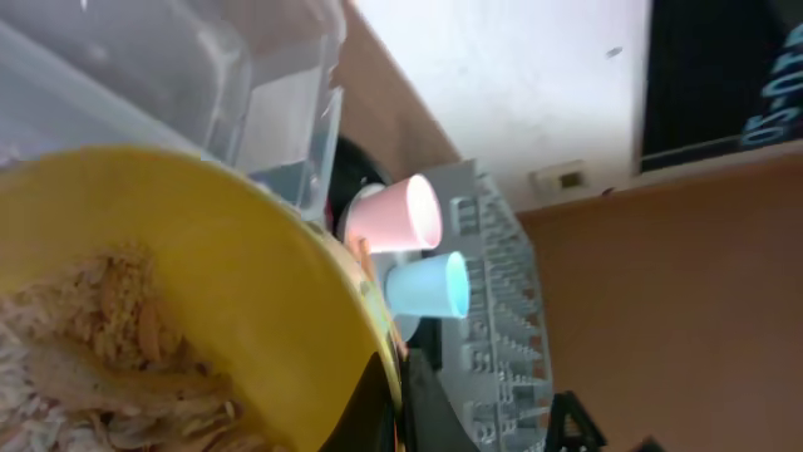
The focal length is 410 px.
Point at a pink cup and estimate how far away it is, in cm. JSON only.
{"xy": [394, 217], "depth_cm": 40.0}
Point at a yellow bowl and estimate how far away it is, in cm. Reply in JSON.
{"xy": [274, 314], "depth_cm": 12.3}
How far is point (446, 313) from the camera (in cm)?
45.9
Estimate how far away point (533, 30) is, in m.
0.634
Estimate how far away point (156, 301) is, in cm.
12.7
